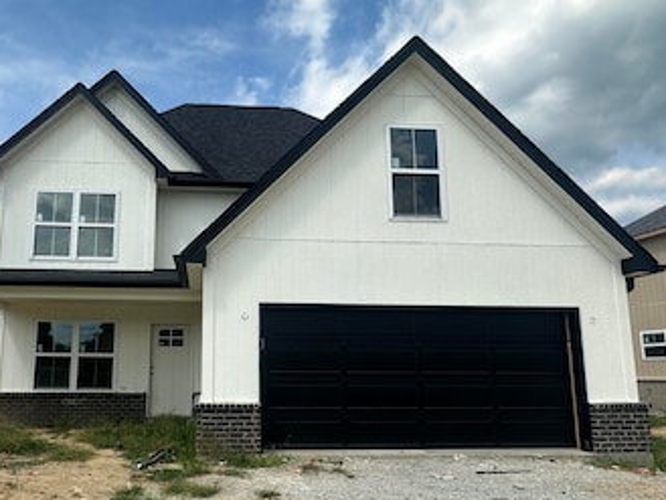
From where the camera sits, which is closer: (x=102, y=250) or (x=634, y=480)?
(x=634, y=480)

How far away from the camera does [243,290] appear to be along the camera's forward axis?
8.42m

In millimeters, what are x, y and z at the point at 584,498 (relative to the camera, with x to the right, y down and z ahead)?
(2796, 2915, 6453)

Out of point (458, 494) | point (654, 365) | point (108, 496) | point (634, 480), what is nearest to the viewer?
point (108, 496)

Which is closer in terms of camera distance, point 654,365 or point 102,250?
point 102,250

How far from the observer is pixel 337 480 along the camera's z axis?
670 centimetres

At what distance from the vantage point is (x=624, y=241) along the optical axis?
32.5 ft

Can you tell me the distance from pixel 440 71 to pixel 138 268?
23.9ft

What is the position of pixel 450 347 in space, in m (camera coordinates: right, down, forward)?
(1.85, 1.69, 9.19)

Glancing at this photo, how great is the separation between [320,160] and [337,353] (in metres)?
3.30

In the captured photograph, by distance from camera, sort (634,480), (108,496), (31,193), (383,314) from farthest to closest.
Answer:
1. (31,193)
2. (383,314)
3. (634,480)
4. (108,496)

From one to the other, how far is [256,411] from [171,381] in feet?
14.7

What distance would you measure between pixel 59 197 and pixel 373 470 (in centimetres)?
911

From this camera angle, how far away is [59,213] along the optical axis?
11.3 m

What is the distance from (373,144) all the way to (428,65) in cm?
170

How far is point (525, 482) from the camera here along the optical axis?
713 cm

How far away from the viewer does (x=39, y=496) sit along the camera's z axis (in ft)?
16.3

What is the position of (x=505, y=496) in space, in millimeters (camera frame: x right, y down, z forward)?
(1911, 2900, 6312)

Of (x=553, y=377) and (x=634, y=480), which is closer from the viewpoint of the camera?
(x=634, y=480)

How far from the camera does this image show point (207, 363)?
26.2ft

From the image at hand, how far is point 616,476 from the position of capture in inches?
306

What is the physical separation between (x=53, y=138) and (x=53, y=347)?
4.92m

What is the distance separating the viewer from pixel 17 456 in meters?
6.96
